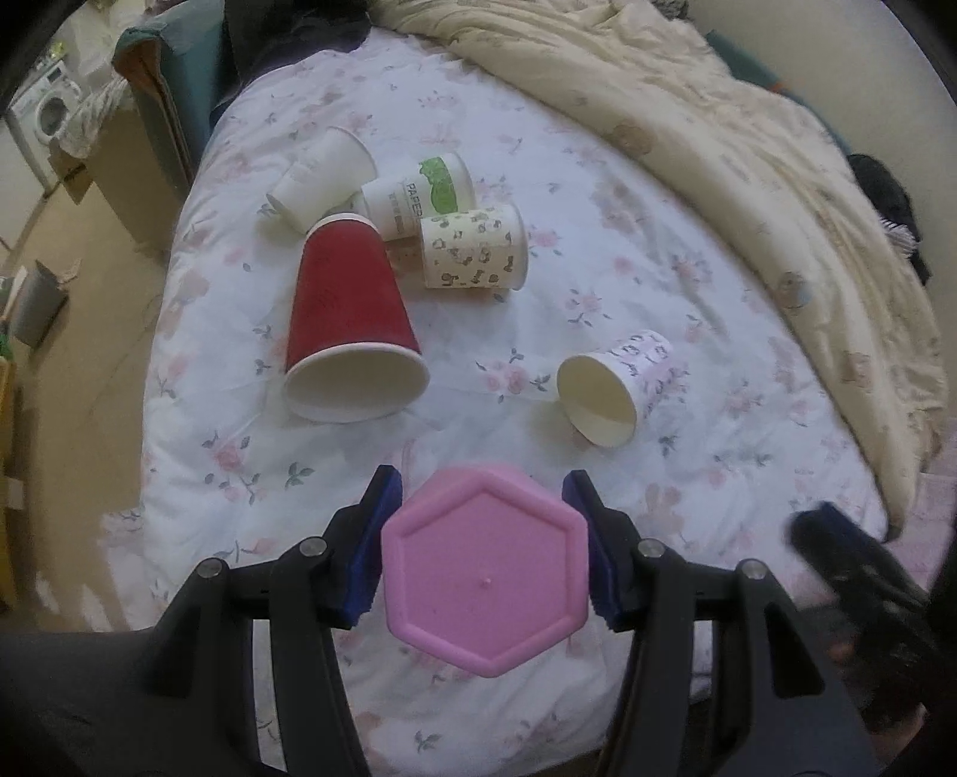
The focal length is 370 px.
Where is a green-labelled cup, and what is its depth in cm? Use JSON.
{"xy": [419, 195], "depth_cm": 25.3}
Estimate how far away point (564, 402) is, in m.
0.269
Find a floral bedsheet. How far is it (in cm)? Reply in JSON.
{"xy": [599, 269], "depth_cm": 33.2}
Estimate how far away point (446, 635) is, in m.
0.069
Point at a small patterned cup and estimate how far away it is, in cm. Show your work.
Position in the image: (616, 389)
Edge pixels: (606, 348), (635, 429)
Size in pixels = sqrt((635 - 606)^2 + (429 - 348)^2) = 86 px
Physical size: about 5.4 cm
Depth = focal length * physical size / size in pixels = 370 * 5.4 / 86 = 23.2 cm
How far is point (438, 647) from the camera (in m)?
0.068
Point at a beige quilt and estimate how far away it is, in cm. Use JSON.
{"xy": [748, 180], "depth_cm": 35.1}
